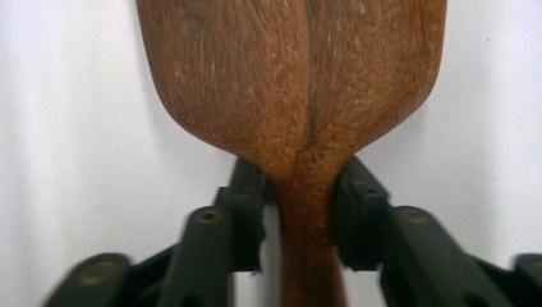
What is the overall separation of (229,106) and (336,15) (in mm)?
34

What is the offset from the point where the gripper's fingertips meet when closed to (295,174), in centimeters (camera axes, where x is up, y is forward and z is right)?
(0.3, -3.6, -0.2)

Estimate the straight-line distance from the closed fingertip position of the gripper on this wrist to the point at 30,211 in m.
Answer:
0.108

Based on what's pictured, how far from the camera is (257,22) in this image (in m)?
0.066

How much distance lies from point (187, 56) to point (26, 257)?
0.114 m

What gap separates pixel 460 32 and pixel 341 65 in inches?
2.72

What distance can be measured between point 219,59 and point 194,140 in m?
0.047

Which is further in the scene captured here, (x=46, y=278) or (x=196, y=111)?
(x=46, y=278)

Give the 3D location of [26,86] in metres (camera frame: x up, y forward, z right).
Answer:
(0.027, 0.109, -0.097)

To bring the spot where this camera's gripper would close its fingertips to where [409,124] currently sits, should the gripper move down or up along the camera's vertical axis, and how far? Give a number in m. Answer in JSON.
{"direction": "up", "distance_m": 0.020}

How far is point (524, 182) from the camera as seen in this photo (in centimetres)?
10.7

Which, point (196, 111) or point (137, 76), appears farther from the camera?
point (137, 76)

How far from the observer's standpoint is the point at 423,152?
0.107 meters

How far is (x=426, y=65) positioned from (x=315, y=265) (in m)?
0.061

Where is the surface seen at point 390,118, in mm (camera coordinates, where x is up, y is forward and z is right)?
(10, 74, 32)

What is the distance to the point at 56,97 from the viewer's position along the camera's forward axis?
0.109 meters

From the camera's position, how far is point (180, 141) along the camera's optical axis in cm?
10.9

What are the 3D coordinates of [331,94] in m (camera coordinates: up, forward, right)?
(0.015, 0.071, 0.016)

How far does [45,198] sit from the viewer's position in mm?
112

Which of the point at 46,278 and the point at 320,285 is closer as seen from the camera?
the point at 320,285

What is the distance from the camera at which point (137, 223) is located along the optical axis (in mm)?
112

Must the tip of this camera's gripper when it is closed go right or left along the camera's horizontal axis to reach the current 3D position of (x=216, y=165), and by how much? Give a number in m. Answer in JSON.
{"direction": "left", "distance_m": 0.030}

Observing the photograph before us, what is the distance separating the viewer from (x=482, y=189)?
4.23 inches

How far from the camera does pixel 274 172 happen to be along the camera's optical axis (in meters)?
0.078

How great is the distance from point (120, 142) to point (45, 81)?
38mm
